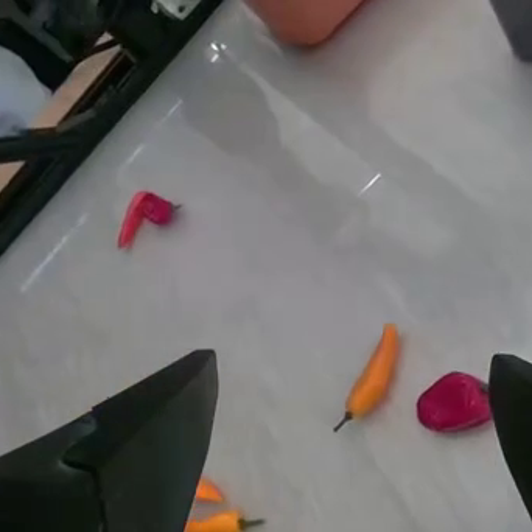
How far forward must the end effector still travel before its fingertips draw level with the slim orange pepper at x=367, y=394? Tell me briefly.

Something like 14.2 cm.

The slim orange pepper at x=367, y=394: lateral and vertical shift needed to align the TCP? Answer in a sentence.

Correction is 2.1 cm to the right and 9.8 cm down.

